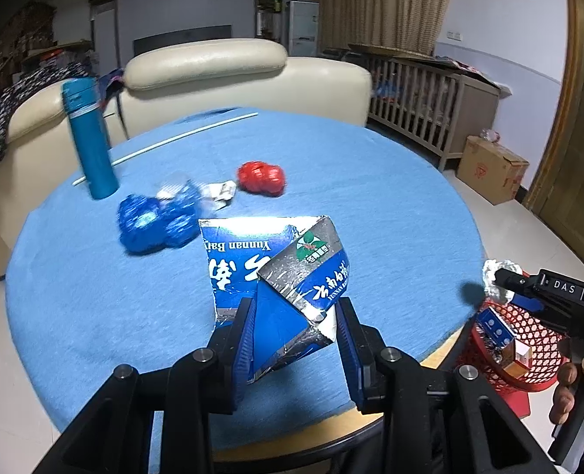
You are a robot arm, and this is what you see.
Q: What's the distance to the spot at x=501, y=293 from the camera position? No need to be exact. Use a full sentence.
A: From the viewpoint of this photo, the spot at x=501, y=293 is 0.21 metres away.
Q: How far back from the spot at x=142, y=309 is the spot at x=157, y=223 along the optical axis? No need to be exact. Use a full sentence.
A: The camera's distance to the spot at x=157, y=223 is greater than its distance to the spot at x=142, y=309 by 0.04 metres.
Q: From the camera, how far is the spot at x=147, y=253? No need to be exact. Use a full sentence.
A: The spot at x=147, y=253 appears at a camera distance of 0.30 metres.
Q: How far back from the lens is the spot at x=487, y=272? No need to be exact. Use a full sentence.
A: The spot at x=487, y=272 is at a depth of 0.23 metres.
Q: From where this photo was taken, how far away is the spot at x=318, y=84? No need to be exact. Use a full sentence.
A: The spot at x=318, y=84 appears at a camera distance of 0.81 metres.
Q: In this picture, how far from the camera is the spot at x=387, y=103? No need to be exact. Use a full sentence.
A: Looking through the camera, the spot at x=387, y=103 is about 2.12 metres away.
